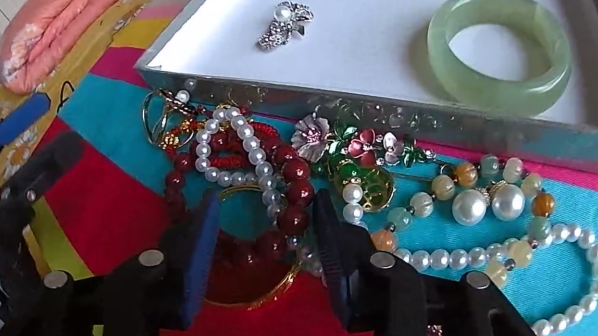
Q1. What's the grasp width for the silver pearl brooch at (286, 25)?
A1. 2.3 centimeters.

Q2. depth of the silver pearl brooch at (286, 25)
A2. 20.7 centimeters.

